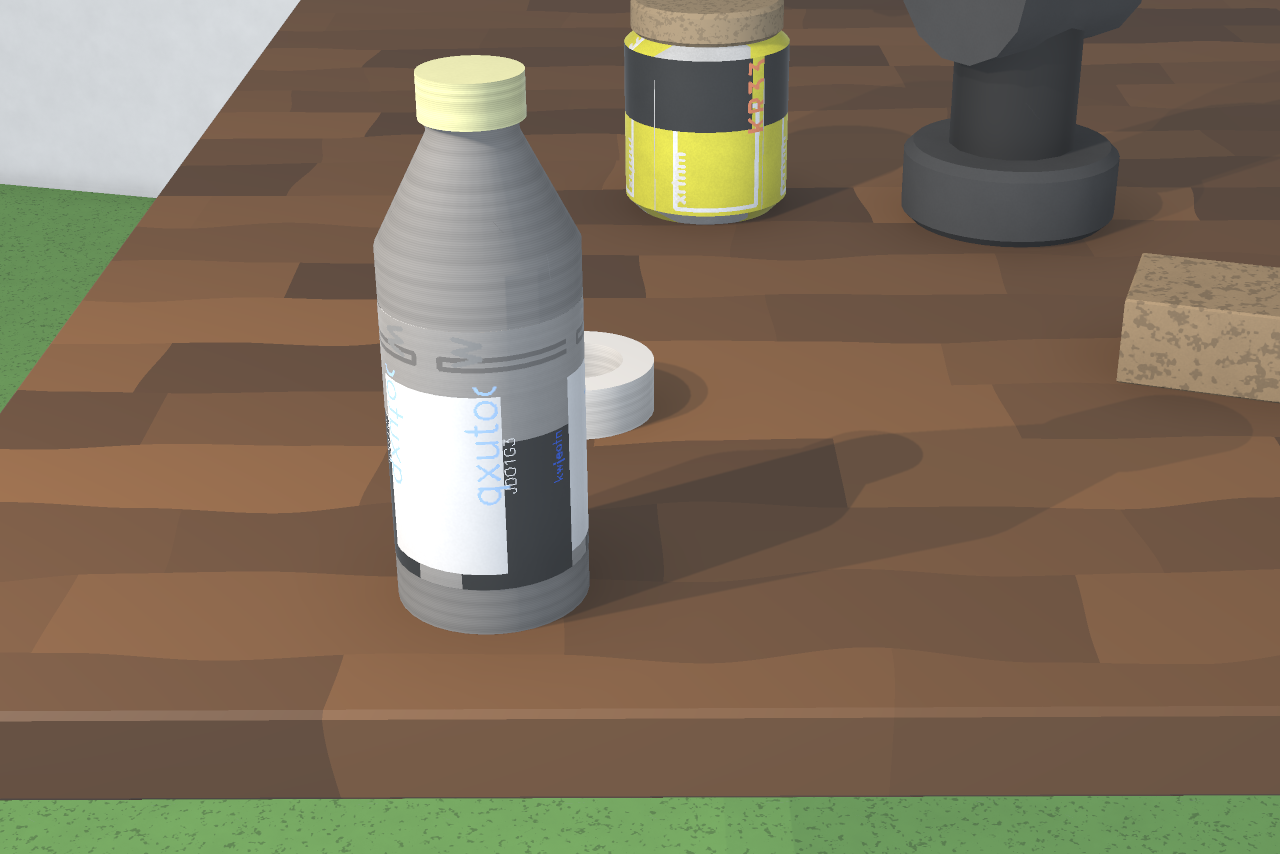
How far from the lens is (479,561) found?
21.58 inches

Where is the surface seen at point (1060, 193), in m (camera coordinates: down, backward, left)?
(-0.103, -0.837, -0.185)

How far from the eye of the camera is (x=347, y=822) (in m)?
1.828

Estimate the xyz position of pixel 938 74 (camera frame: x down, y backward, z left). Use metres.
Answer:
(-0.206, -1.113, -0.174)

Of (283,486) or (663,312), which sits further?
(663,312)

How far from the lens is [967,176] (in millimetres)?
840

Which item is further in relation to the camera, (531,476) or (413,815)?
(413,815)

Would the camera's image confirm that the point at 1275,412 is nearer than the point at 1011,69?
Yes

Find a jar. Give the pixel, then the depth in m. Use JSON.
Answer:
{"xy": [706, 108], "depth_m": 0.851}

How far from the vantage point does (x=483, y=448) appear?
1.748 feet

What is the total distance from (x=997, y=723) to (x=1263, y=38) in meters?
0.789

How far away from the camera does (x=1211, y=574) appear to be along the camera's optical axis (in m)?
0.587

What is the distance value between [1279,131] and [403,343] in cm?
63.9

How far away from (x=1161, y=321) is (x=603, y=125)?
16.03 inches

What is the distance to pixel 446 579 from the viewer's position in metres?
0.553

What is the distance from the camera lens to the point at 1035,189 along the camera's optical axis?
834mm

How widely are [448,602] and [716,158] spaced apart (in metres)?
0.362

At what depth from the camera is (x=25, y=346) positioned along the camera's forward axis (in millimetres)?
2891
